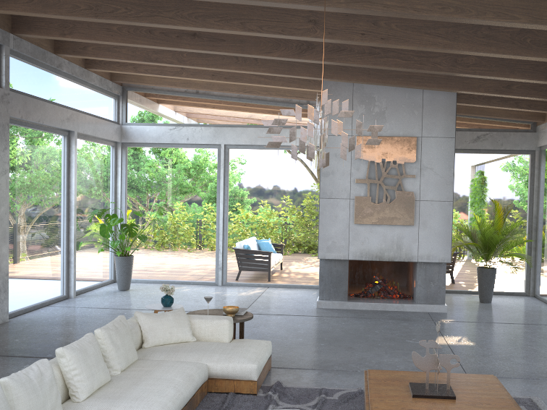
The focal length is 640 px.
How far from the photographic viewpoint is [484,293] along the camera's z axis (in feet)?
34.8

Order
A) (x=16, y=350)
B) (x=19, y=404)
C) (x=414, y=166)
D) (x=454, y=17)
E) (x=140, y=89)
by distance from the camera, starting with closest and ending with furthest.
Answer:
(x=19, y=404) < (x=454, y=17) < (x=16, y=350) < (x=414, y=166) < (x=140, y=89)

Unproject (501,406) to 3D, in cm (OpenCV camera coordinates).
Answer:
(153, 135, 419)

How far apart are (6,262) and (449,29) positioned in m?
6.19

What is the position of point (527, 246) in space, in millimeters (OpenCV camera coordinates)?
(4661, 769, 11531)

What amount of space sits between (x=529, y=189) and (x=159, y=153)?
696 cm

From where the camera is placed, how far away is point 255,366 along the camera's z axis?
216 inches

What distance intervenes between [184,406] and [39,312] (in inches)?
203

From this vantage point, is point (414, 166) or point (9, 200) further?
point (414, 166)

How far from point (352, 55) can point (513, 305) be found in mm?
5238

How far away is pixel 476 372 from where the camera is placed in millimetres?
6315

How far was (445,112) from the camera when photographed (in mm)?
9642

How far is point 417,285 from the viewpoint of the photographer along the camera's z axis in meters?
9.84

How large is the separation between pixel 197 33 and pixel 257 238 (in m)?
4.87

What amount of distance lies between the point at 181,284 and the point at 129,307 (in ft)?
8.57

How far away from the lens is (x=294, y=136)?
4411 millimetres

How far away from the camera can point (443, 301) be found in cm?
980

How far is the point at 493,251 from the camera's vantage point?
10703 mm

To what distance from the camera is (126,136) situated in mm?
12452

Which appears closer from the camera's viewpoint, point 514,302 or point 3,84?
point 3,84

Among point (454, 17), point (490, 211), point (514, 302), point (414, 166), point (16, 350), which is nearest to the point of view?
point (454, 17)

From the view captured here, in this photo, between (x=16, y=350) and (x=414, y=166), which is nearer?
(x=16, y=350)

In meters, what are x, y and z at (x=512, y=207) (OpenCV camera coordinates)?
(4.40, 0.04, 11.59)
